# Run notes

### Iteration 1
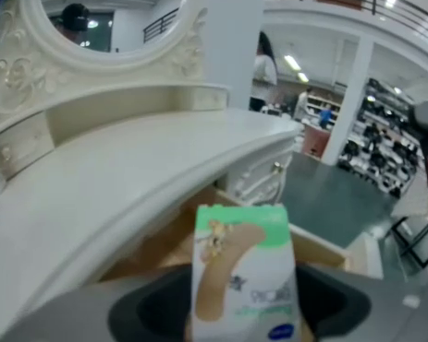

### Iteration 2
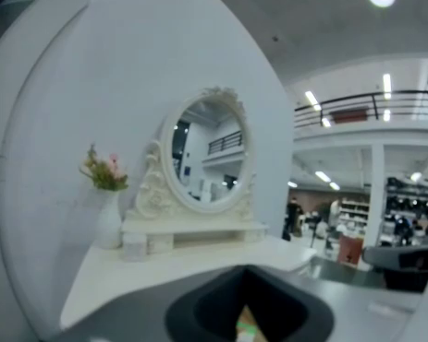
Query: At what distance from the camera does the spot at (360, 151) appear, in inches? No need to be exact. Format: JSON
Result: {"value_in": 81}
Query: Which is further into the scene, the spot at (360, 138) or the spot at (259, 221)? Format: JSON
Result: {"value": "spot at (360, 138)"}
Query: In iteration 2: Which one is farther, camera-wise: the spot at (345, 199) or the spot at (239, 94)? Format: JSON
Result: {"value": "spot at (345, 199)"}
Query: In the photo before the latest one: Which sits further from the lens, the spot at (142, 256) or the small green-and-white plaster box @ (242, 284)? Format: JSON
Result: {"value": "spot at (142, 256)"}
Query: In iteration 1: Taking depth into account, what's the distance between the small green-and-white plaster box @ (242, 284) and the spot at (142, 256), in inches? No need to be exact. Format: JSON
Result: {"value_in": 7}
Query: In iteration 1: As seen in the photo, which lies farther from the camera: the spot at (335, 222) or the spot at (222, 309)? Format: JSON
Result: {"value": "spot at (335, 222)"}
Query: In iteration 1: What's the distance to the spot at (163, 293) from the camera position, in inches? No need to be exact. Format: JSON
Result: {"value_in": 2}
